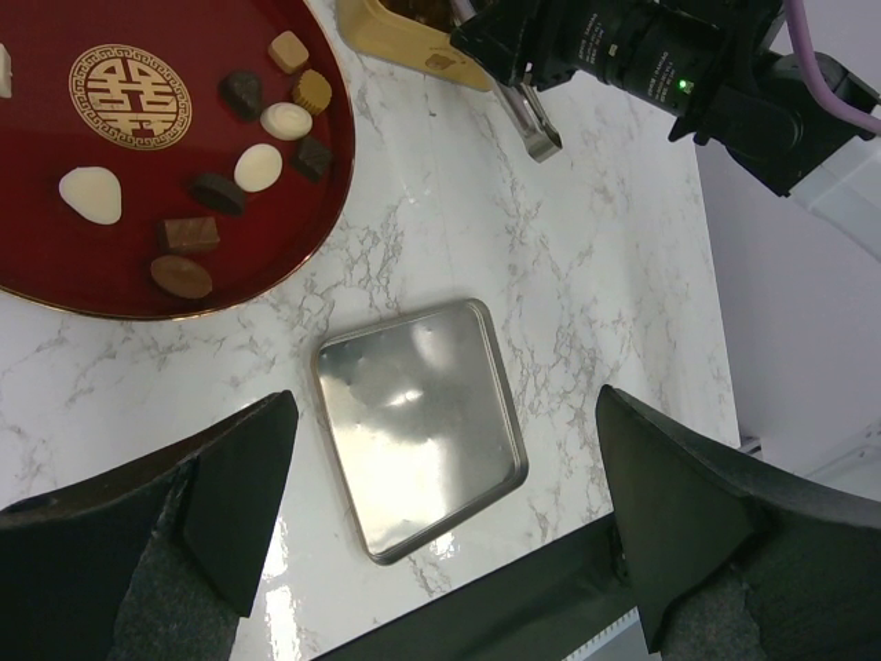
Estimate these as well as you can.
(1) Is a right pan the correct fix for the chocolate @ (182,234) being off-centre?
Solution: No
(2) If you slide a sheet of paper up over the printed photo from its bottom edge, which of the chocolate @ (182,234) or the gold round emblem @ (127,92) gets hidden first?
Solution: The chocolate
(3) Ignoring the half of the frame that the gold round emblem @ (127,92) is in, which half remains to look at, right or left?
Solution: Right
